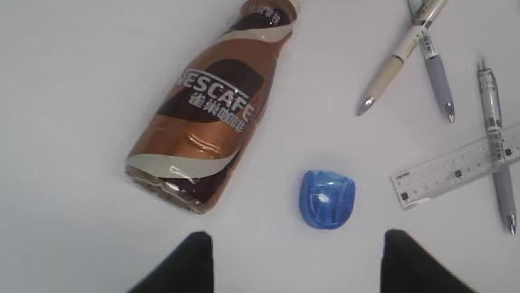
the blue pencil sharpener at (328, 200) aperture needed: 38 mm
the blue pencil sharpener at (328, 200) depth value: 305 mm
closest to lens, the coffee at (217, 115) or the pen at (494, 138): the coffee
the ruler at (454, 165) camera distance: 361 mm
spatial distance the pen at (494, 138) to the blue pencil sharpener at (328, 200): 164 mm
